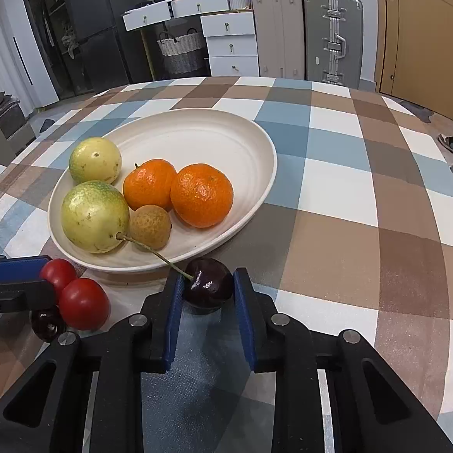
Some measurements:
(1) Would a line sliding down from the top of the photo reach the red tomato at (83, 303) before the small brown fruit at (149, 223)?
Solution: no
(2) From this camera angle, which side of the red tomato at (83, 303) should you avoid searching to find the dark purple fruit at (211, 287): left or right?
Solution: left
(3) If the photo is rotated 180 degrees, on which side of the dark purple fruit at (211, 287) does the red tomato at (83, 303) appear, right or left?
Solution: right
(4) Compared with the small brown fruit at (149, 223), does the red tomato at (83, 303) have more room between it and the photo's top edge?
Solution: yes
